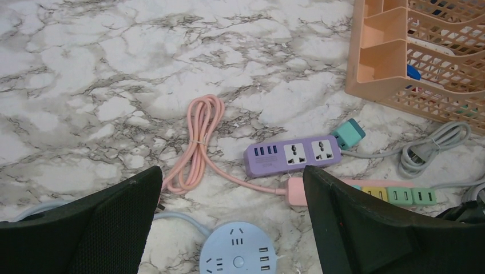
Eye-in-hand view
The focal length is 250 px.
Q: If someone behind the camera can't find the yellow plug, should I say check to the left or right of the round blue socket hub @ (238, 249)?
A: right
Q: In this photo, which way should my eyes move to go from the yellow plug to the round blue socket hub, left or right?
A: left
